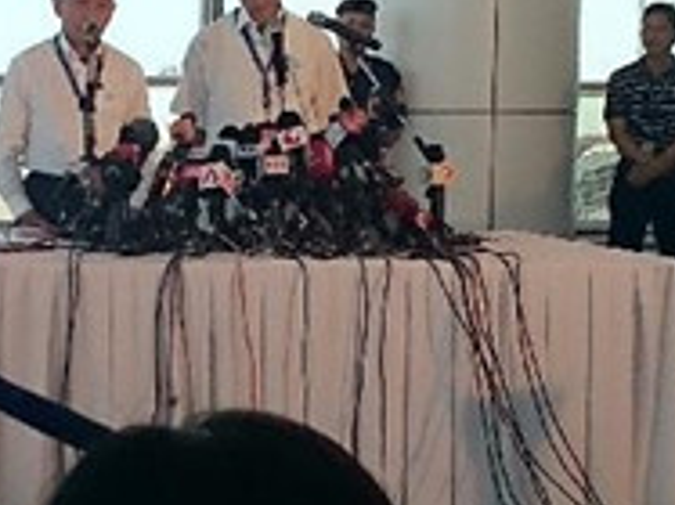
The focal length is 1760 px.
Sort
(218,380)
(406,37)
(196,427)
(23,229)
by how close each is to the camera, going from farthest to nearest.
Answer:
(406,37)
(23,229)
(218,380)
(196,427)

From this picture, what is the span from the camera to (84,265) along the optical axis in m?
3.86

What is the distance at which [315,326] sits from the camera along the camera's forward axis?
3.94 meters

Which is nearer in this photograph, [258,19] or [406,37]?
[258,19]

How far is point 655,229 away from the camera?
804 centimetres

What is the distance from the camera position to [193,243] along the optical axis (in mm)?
4074

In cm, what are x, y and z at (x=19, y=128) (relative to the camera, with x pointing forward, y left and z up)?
(508, 92, 36)

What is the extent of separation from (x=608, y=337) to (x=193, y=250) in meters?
0.96

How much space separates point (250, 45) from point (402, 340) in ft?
5.17

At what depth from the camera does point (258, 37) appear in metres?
5.27

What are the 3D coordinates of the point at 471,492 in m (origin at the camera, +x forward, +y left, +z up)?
(4.10, -0.31, -0.56)

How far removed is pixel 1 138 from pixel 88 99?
0.93ft

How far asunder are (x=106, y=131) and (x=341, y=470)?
4.10 meters

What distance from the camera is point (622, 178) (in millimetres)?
7982

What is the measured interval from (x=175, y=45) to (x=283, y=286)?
858 cm

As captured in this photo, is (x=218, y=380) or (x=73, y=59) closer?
(x=218, y=380)

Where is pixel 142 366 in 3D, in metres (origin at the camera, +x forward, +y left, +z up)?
(3.90, 0.43, -0.25)

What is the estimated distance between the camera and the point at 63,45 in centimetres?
507

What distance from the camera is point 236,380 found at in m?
3.91

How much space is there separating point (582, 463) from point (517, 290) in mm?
449

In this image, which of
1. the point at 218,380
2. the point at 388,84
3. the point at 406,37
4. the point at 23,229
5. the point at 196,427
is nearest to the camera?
the point at 196,427

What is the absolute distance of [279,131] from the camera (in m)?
4.14

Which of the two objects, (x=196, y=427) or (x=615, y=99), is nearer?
(x=196, y=427)
